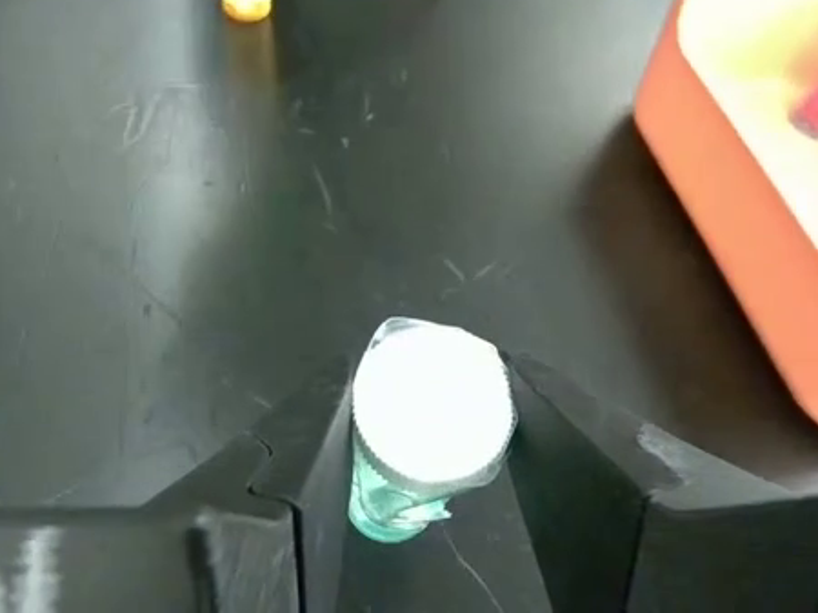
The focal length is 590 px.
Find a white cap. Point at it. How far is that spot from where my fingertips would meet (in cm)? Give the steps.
Where the fingertips would meet: at (439, 380), depth ≈ 10.9 cm
White cap: at (431, 386), depth ≈ 9.5 cm
Forward = object depth − fingertip depth = 9.5 − 10.9 = -1.4 cm
Right of the fingertips ≈ -0.3 cm
Down from the fingertips ≈ -0.1 cm
Total distance = √(forward² + right² + down²) = √((-1.4)² + (-0.3)² + (-0.1)²) = 1.4 cm
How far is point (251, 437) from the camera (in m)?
0.07
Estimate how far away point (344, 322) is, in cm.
19.3
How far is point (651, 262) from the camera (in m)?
0.22
